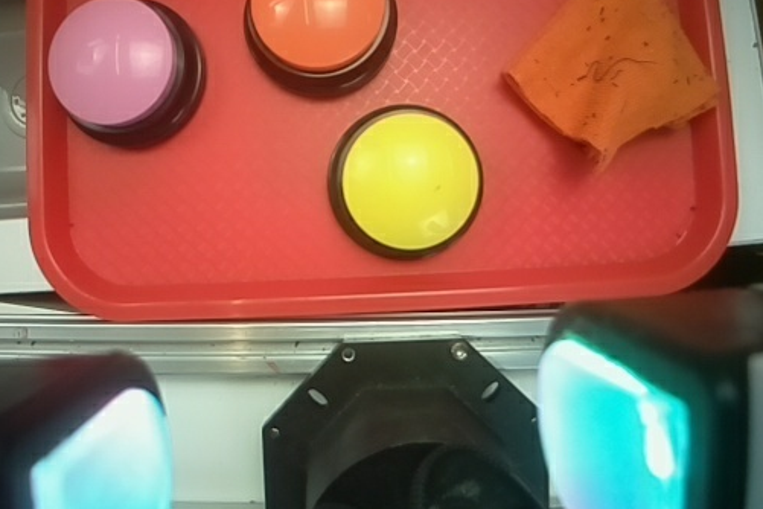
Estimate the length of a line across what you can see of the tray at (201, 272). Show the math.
Physical span: about 40.8 cm
Opposite edges: (28, 76), (724, 71)
Apparent span = sqrt((724 - 28)^2 + (76 - 71)^2) = 696 px
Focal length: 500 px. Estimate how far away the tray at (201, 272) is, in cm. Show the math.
Depth = focal length * physical span / apparent span = 500 * 40.8 / 696 = 29.3 cm
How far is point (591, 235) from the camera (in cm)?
29.4
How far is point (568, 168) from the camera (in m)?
0.29
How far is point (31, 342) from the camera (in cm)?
28.4
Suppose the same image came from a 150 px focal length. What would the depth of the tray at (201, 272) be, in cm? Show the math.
Depth = focal length * physical span / apparent span = 150 * 40.8 / 696 = 8.8 cm
